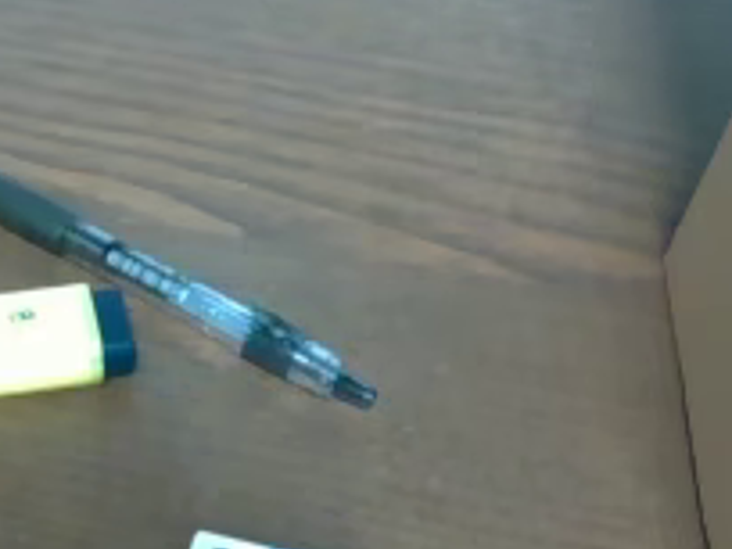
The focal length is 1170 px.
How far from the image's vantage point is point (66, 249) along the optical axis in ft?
0.967

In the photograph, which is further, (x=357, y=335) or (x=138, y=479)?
(x=357, y=335)

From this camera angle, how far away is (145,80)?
0.356m

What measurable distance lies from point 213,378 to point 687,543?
11.1 cm

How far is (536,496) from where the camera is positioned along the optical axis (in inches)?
10.55

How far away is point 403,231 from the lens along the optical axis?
1.062 ft

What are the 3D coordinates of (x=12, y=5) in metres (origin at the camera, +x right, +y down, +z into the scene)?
(-0.114, -0.087, 0.374)

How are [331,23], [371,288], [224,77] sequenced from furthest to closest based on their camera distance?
[331,23]
[224,77]
[371,288]

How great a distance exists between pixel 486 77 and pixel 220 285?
12.7 centimetres

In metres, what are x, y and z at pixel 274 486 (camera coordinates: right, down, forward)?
(-0.020, 0.047, 0.257)

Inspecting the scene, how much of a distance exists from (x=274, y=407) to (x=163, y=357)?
0.098ft

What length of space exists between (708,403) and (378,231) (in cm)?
9.4

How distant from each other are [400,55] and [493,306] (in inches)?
4.29

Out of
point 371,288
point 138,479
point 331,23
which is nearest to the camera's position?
point 138,479

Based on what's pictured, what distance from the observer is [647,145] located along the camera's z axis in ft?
1.205

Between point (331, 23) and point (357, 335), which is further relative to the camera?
point (331, 23)

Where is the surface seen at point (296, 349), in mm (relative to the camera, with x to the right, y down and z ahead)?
(-17, 18, 279)

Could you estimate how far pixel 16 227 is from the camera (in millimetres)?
298

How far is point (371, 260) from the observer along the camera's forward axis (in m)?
0.314

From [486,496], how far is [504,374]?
0.037 metres

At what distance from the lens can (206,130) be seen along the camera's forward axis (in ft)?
1.125

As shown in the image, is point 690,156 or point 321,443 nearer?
point 321,443

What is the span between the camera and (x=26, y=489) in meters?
0.244
